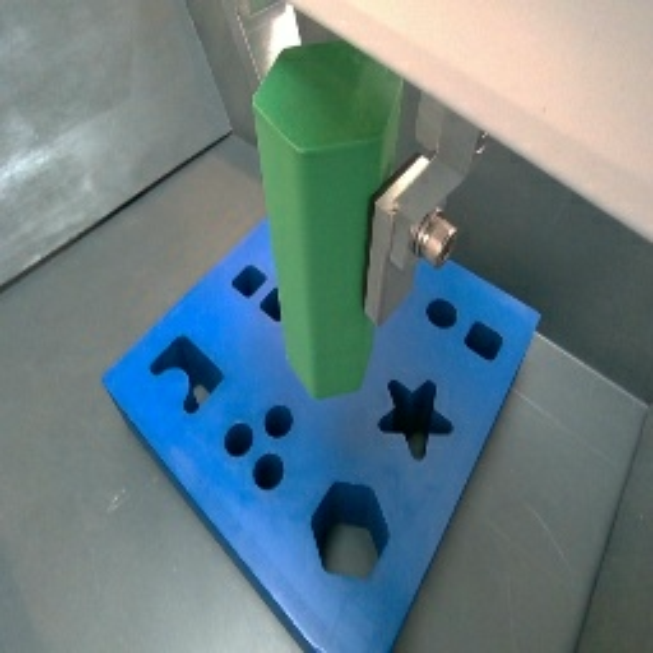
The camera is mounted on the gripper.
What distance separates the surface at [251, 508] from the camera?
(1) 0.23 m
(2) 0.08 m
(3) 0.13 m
1
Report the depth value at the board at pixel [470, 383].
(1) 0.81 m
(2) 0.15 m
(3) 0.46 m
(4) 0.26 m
4
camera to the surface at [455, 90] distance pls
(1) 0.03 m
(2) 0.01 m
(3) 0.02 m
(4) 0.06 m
4
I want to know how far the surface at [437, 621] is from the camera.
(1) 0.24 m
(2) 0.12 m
1
